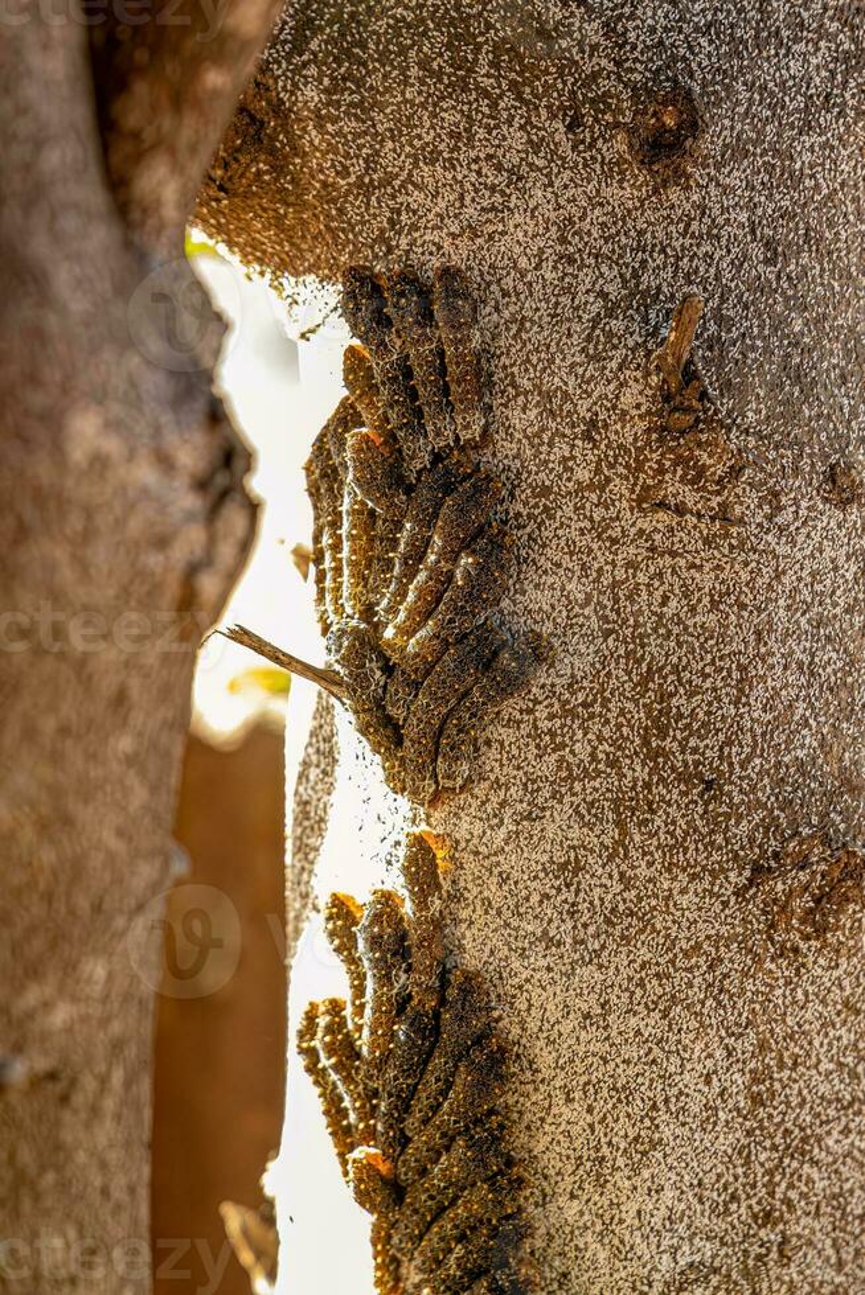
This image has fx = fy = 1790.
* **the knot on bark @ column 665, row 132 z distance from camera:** 337 millimeters
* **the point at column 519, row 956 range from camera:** 348 millimeters
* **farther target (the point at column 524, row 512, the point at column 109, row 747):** the point at column 524, row 512
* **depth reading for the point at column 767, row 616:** 352 millimeters
